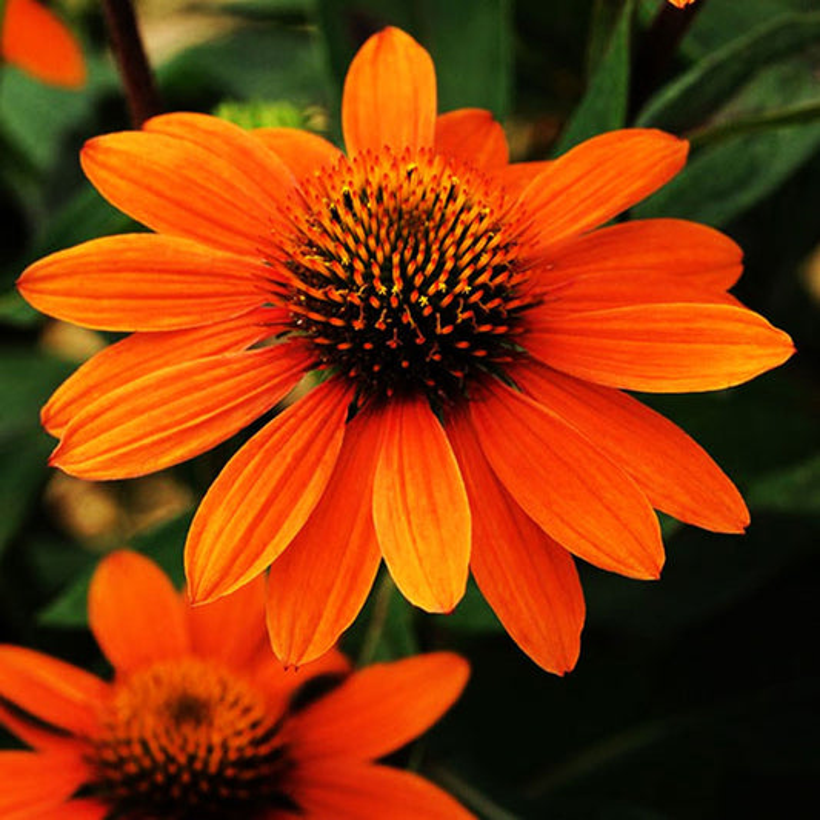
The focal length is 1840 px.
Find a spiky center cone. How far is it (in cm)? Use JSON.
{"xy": [403, 274], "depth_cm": 21.4}
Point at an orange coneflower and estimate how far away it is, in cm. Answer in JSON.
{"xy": [402, 354], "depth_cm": 21.1}
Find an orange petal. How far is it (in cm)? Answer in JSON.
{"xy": [662, 345], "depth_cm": 19.9}
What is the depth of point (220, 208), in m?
0.211
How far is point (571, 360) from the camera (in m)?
0.205
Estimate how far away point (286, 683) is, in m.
0.242
